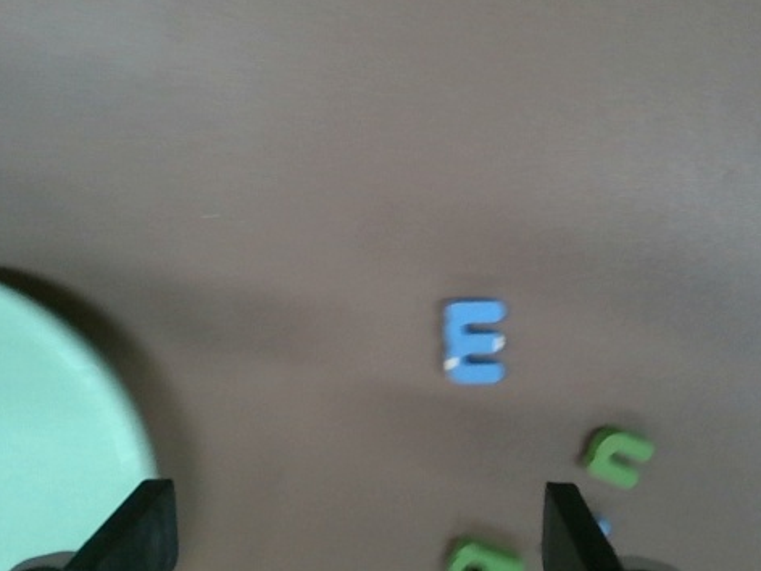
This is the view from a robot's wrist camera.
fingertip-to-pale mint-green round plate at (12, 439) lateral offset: 6.4 inches to the left
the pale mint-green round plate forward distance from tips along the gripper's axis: 4.4 inches
